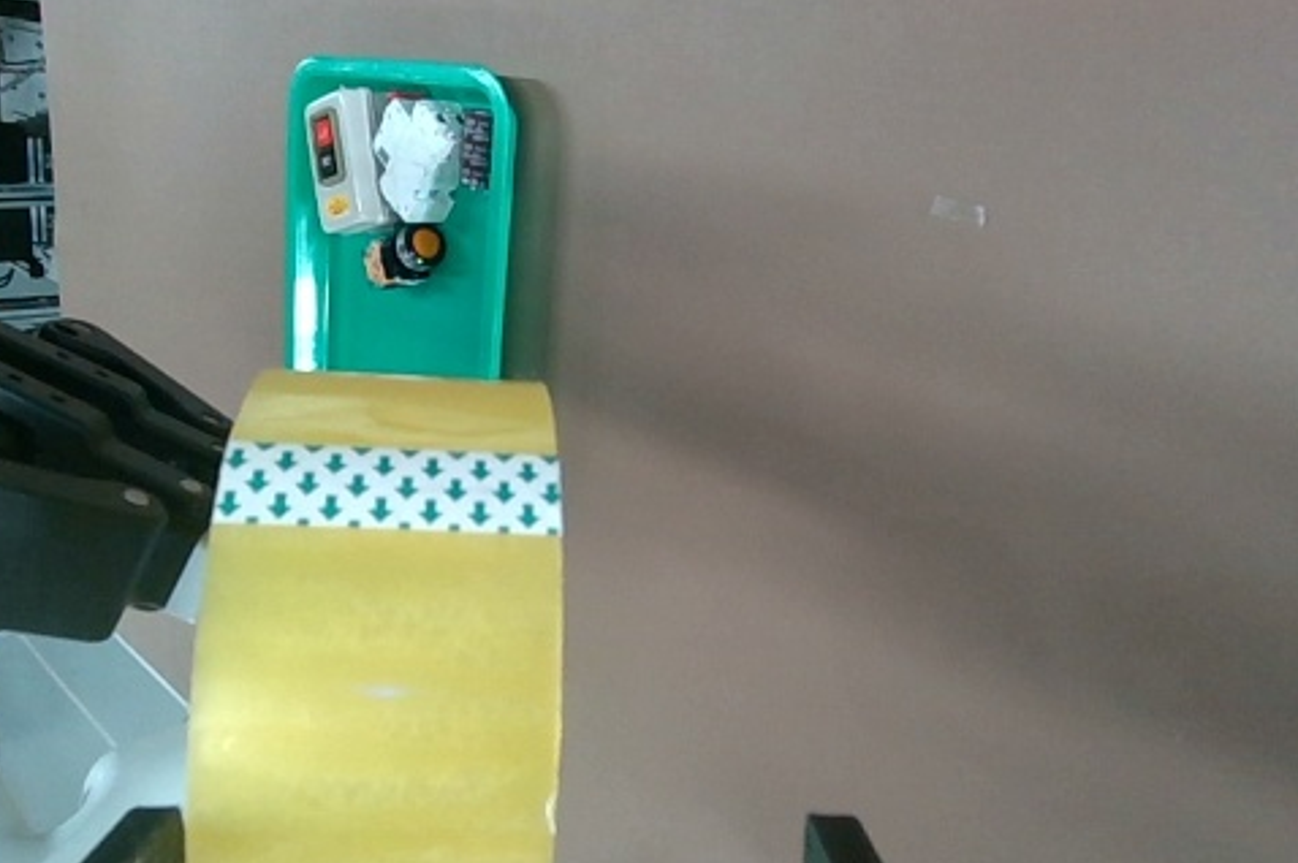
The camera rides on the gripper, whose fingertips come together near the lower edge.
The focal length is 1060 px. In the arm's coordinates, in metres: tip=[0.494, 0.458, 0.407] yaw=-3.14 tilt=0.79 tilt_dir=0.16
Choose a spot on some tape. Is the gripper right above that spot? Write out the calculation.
Tape: at (381, 725)
Going straight down, the gripper lands at: (505, 837)
Gap right in the picture ≈ -0.008 m
Gap up in the picture ≈ 0.023 m
Picture right, in the arm's axes = (cos(yaw), sin(yaw)) = (cos(-3.14), sin(-3.14)) = (-1.000, -0.002)
Picture up, in the arm's axes = (-sin(yaw), cos(yaw)) = (0.002, -1.000)
Move = gap right * picture right + gap up * picture up = -0.008 * (-1.000, -0.002) + 0.023 * (0.002, -1.000) = (0.008, -0.023) m
Goal = tip + move = (0.494, 0.458) + (0.008, -0.023) = (0.502, 0.435) m
Length of the move = sqrt(0.008^2 + (-0.023)^2) = 0.024 m
Lined up (within 0.02 m)? 0.024 >= 0.02, so no
